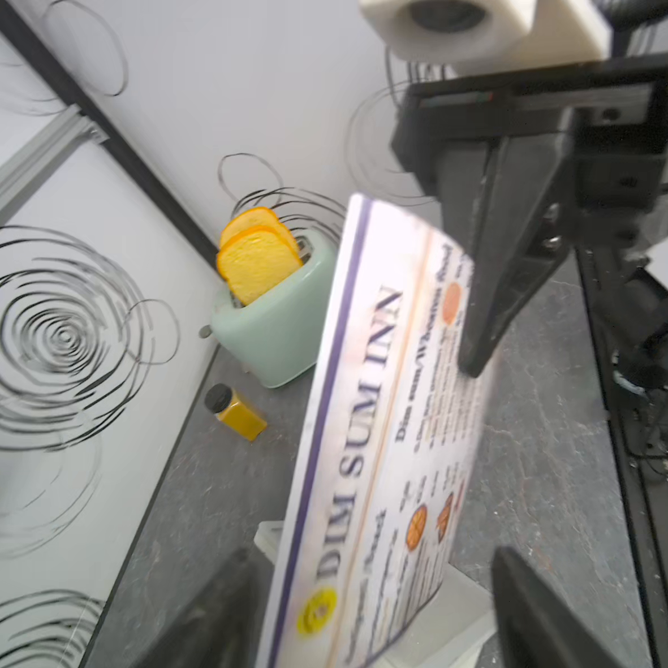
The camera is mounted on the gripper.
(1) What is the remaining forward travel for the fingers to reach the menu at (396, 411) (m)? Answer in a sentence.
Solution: For the fingertips to be even with the menu at (396, 411), the arm must advance 0.036 m.
